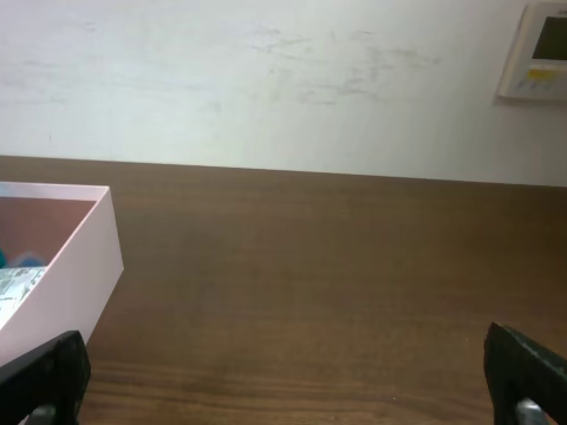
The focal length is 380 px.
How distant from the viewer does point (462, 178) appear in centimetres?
65.1

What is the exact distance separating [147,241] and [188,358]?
176mm

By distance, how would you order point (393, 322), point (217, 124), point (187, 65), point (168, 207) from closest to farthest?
point (393, 322) < point (168, 207) < point (187, 65) < point (217, 124)

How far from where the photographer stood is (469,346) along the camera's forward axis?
1.089 feet

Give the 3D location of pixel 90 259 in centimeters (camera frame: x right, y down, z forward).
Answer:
(-15.9, 3.8, 30.9)

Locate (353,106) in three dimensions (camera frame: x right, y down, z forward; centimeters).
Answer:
(10.6, -16.1, 58.5)

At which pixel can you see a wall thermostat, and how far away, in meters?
[565, 50], 0.534 meters

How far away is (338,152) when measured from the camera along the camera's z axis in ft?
2.04

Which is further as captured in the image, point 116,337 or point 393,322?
point 393,322

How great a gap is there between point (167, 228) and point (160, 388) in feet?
0.73

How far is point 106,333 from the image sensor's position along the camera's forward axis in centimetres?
31.3

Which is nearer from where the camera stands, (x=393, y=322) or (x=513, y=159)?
(x=393, y=322)

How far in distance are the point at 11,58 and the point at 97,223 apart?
1.322 ft

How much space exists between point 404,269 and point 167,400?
0.27 meters

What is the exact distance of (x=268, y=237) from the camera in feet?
1.50

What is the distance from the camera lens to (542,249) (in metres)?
0.48

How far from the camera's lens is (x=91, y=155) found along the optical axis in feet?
2.03

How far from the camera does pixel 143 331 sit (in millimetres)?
319
